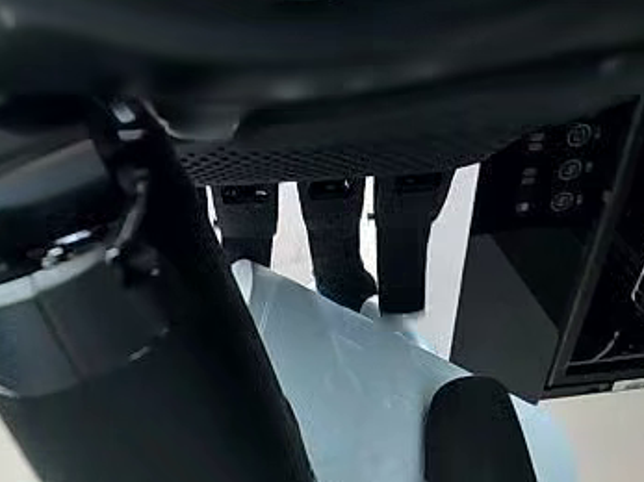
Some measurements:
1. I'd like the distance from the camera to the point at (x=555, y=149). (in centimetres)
It's 42.5 centimetres away.
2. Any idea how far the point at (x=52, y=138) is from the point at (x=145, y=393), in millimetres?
My estimate is 28 millimetres.
